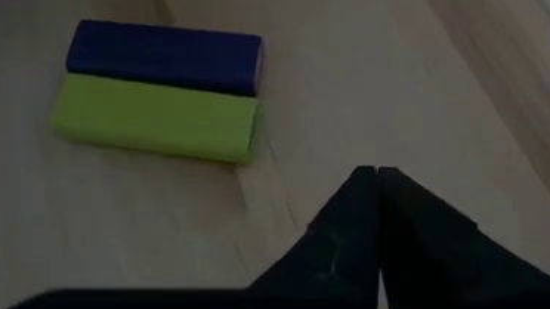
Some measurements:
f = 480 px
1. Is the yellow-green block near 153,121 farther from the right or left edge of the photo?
right
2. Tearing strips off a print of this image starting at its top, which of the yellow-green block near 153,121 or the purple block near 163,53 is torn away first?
the purple block
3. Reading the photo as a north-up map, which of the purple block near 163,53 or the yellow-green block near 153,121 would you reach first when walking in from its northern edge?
the purple block
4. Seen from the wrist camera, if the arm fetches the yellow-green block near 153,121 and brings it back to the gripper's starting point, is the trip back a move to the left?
no
